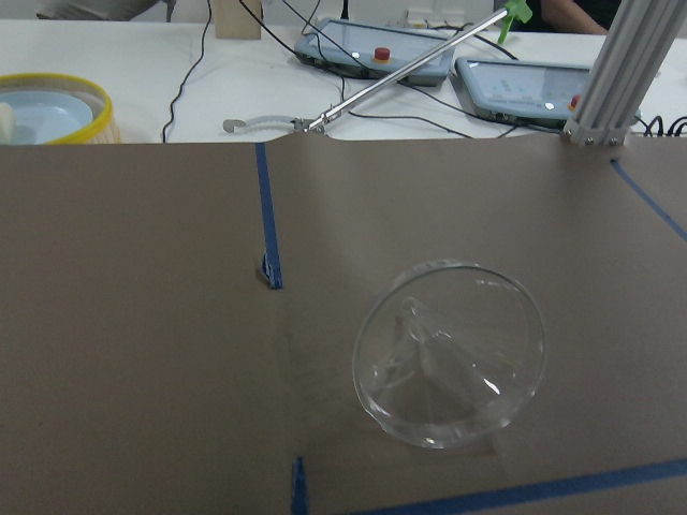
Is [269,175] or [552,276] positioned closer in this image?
[552,276]

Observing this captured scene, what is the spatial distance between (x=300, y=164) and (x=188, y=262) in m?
0.171

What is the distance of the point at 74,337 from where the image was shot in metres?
0.335

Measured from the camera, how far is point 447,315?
0.375 m

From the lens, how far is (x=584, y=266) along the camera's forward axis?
0.432 m

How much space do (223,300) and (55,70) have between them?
2.448 ft

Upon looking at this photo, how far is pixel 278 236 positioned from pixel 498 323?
0.631 ft

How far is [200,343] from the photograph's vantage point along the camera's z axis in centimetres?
34.0

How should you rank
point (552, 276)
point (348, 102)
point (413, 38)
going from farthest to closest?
point (413, 38)
point (348, 102)
point (552, 276)

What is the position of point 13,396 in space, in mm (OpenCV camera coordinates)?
(-199, 82, 300)

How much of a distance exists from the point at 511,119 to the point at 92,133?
0.632 metres

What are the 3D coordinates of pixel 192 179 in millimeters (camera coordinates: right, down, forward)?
(-144, -77, 477)

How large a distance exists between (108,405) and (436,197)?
33.4 centimetres

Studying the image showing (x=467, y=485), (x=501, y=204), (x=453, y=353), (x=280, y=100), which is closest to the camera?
(x=467, y=485)

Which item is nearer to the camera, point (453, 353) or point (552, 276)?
point (453, 353)

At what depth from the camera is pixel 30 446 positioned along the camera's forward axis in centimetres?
27.8

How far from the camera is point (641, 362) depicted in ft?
1.180

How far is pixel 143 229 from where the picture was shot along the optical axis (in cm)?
42.0

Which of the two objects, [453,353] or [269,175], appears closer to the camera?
[453,353]

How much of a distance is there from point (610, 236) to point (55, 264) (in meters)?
0.479

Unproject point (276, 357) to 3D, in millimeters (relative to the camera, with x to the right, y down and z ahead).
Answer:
(-45, 66, 336)

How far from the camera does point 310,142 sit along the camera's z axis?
1.792 feet

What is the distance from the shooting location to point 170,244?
0.410 m
